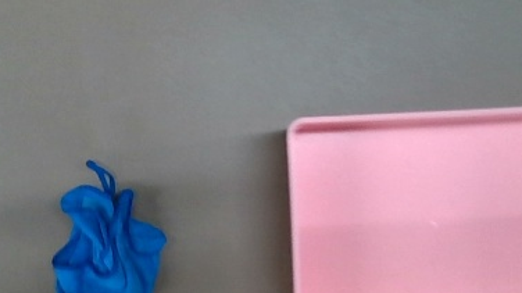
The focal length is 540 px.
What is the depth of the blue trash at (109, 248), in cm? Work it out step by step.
True size ≈ 9.4 cm
Edge pixels: (67, 243), (160, 255)
Size in the image = √((160 - 67)² + (255 - 243)²) = 94 px
Distance from the camera = focal length · true size / size in the image = 540 · 9.4 / 94 = 54.0 cm
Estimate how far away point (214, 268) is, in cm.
56.7
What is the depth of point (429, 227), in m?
0.56
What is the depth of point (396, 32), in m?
0.53
